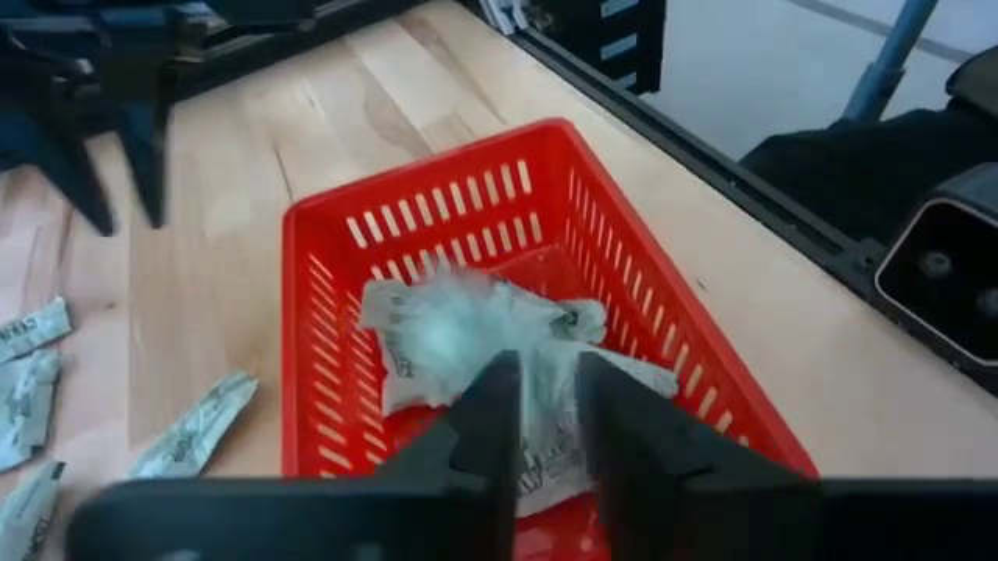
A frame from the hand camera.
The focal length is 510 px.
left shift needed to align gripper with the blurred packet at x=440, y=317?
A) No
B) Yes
B) Yes
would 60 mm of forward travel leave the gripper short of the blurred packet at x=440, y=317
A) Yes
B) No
A) Yes
